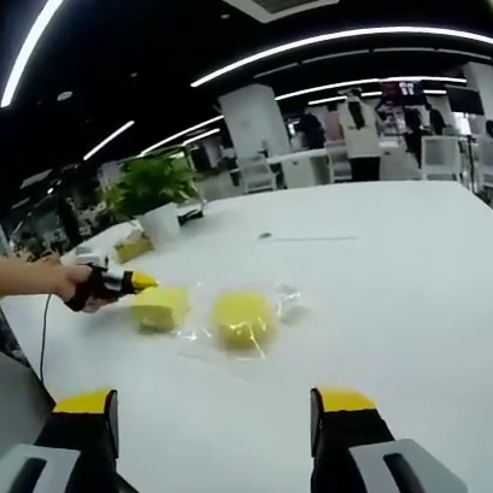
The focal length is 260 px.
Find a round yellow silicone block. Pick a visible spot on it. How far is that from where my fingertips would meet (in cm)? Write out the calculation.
Where the fingertips would meet: pixel (234, 385), depth: about 12.8 cm
Round yellow silicone block: pixel (244, 317), depth: about 32.5 cm
Ahead = object depth - fingertip depth = 32.5 - 12.8 = 19.7 cm
Right of the fingertips: about 2.9 cm
Down from the fingertips: about -0.8 cm
Straight-line distance = sqrt(ahead^2 + right^2 + down^2) = sqrt(19.7^2 + 2.9^2 + (-0.8)^2) = 19.9 cm
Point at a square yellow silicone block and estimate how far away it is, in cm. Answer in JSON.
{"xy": [158, 309], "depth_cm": 40.2}
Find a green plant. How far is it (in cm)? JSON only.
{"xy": [153, 182], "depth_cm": 82.5}
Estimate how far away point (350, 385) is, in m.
0.215
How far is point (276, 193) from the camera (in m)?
1.110
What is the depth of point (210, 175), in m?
5.162
